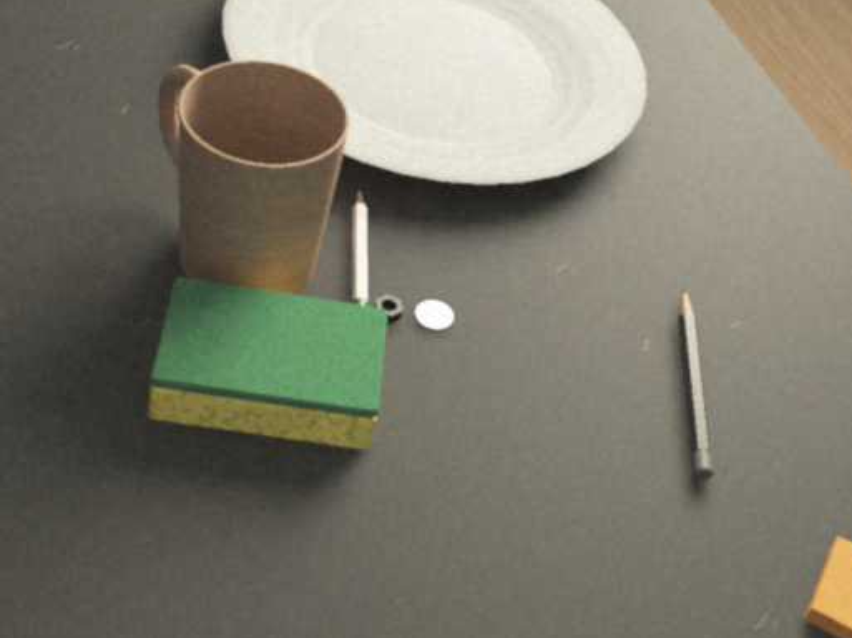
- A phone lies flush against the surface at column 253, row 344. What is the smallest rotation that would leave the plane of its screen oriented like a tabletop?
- 0 degrees
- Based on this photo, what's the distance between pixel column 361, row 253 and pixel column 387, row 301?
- 3.5 centimeters
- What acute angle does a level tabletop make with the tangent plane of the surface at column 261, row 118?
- 87 degrees
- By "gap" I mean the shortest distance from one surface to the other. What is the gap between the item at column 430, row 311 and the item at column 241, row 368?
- 3.0 centimeters
